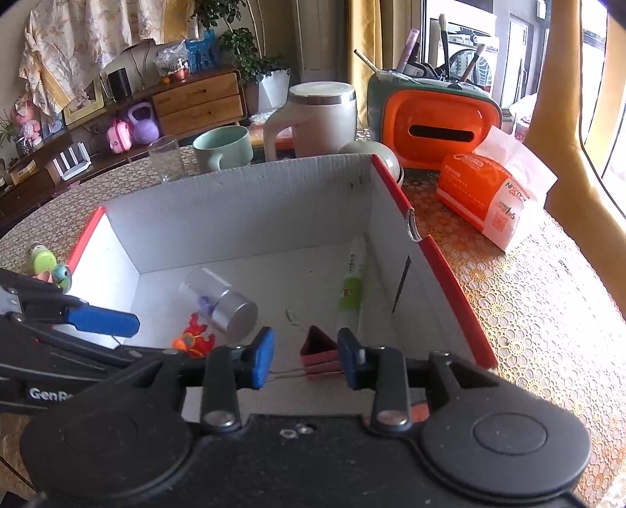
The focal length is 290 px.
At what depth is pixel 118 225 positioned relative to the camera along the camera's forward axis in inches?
9.98

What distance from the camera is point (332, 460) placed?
0.045 m

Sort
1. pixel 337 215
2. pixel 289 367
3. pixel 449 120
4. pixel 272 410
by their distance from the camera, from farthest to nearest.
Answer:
pixel 449 120, pixel 337 215, pixel 289 367, pixel 272 410

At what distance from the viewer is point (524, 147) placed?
25.1cm

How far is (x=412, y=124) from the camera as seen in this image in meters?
0.340

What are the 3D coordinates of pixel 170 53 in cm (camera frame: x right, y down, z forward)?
(-79.6, -124.1, 121.5)

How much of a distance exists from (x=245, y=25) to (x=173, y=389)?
1.928 meters

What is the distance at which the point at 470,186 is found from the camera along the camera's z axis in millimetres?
299

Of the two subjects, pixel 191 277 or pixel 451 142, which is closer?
pixel 191 277

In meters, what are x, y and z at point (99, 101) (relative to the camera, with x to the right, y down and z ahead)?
(-1.350, -1.078, 1.306)

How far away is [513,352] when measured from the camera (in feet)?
0.701

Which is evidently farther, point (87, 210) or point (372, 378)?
point (87, 210)

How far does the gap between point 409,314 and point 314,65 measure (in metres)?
1.714

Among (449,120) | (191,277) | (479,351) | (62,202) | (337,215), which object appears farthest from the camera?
(62,202)

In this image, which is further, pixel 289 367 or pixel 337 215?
pixel 337 215

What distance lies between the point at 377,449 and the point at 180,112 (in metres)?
1.792

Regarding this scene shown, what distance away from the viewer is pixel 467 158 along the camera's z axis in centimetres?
30.6

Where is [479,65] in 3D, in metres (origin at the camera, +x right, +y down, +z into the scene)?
(1.132, -1.329, 1.321)

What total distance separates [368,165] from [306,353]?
0.558 ft

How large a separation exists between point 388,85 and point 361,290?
275 mm

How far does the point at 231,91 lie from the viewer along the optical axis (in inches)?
55.71

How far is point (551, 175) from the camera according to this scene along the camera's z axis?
230 mm

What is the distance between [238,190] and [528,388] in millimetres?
323
